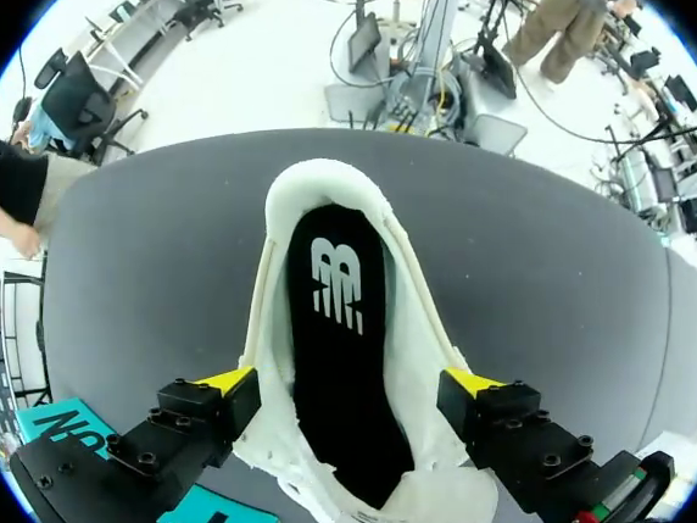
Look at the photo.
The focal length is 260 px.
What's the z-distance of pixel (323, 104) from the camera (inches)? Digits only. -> 43.8
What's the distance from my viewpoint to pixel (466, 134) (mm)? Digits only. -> 850
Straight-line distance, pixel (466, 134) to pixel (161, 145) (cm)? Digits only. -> 166.5
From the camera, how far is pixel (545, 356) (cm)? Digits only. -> 17.4
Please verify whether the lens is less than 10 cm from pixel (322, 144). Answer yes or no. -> No.
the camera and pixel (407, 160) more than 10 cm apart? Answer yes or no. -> Yes.
